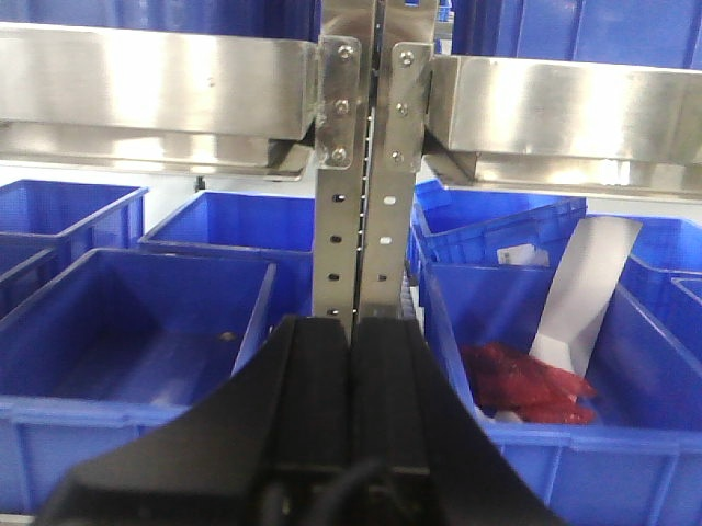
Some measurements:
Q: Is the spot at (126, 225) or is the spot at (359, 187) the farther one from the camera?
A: As for the spot at (126, 225) and the spot at (359, 187), the farther away is the spot at (126, 225).
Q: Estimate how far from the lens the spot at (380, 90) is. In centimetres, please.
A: In this image, the depth of the spot at (380, 90) is roughly 52.9cm.
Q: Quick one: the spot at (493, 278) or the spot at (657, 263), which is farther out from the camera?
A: As for the spot at (657, 263) and the spot at (493, 278), the farther away is the spot at (657, 263).
